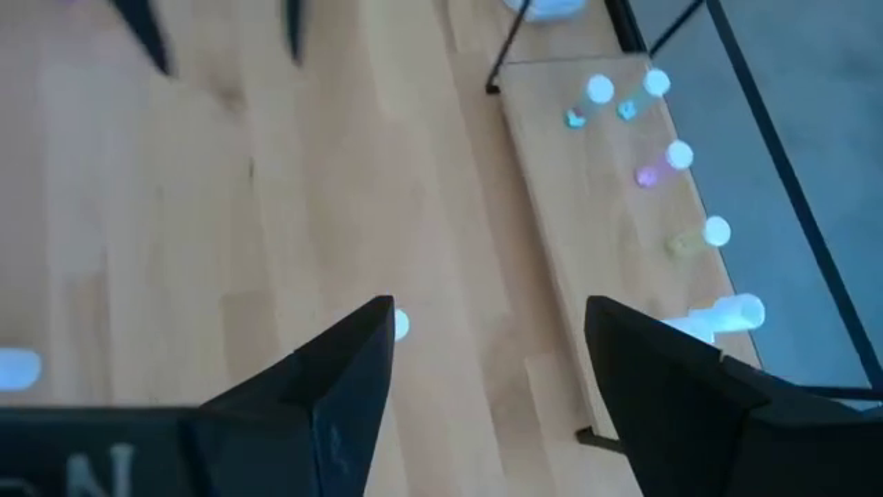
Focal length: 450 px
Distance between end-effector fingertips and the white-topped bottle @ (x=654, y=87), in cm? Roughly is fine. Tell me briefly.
Something like 44 centimeters.
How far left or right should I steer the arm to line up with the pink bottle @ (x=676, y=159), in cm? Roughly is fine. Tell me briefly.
Looks like 22 centimeters to the right.
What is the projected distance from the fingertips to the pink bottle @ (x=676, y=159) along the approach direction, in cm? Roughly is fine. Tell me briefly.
Around 34 centimeters forward.
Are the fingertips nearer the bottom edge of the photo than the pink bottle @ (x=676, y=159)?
Yes.
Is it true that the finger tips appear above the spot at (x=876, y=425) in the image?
Yes.
